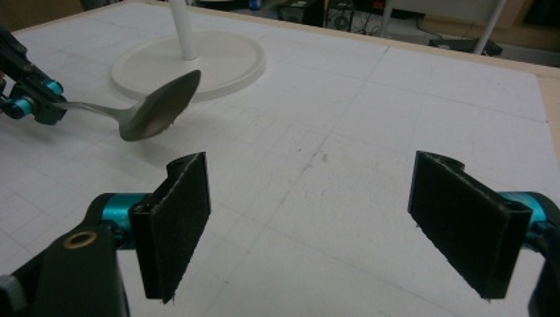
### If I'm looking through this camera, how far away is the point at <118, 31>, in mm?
522 mm

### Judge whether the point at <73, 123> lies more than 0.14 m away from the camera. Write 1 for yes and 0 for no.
1

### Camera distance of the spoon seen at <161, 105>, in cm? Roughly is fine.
23 cm

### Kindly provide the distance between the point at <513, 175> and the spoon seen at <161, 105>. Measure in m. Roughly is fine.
0.30 m

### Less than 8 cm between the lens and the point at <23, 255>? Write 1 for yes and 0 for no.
0

